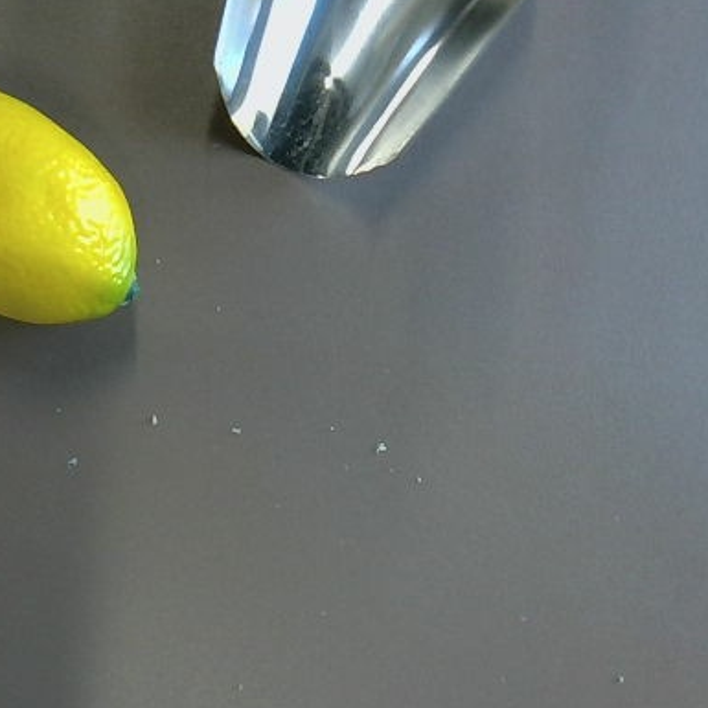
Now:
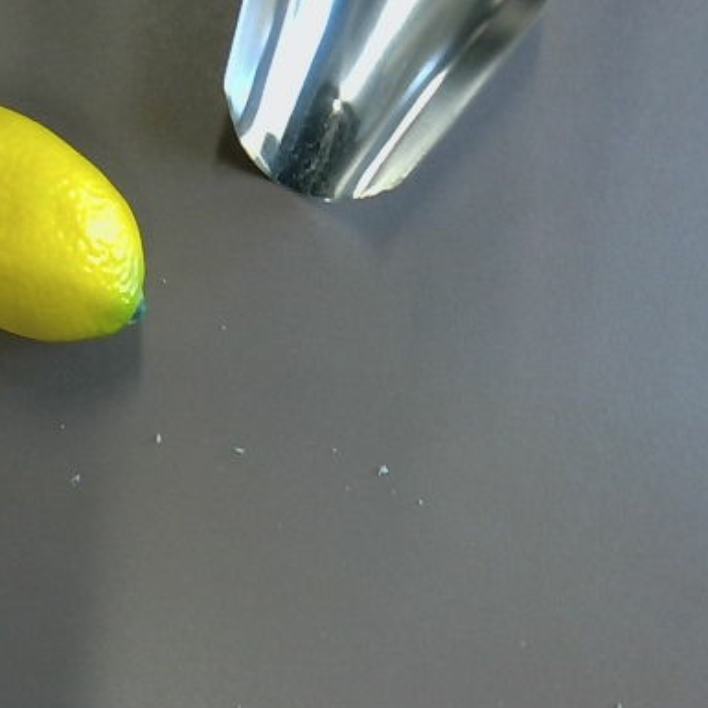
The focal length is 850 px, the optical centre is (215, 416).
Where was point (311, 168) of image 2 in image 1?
[304, 145]
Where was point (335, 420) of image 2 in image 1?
[332, 399]
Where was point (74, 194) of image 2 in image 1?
[63, 174]
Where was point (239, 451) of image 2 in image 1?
[236, 431]
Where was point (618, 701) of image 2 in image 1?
[619, 676]
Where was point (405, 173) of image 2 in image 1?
[399, 149]
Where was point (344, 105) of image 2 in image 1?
[336, 81]
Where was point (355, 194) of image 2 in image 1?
[349, 170]
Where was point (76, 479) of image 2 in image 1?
[73, 462]
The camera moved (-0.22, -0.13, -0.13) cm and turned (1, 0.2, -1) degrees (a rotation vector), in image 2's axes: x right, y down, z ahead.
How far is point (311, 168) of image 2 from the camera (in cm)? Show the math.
Same point in image 1: (304, 145)
Lens distortion: small
Without the rotation = (304, 145) rotated by (-1, -0.2, 1) degrees = (305, 163)
Parallax in x = 305 − 311 = -6 px, too small to triangulate
Depth ≈ 29.7 cm
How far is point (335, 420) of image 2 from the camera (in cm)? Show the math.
Same point in image 1: (332, 399)
Lens distortion: small
Without the rotation = (332, 399) rotated by (-1, -0.2, 1) degrees = (329, 416)
Parallax in x = 329 − 335 = -6 px, too small to triangulate
Depth ≈ 30.9 cm
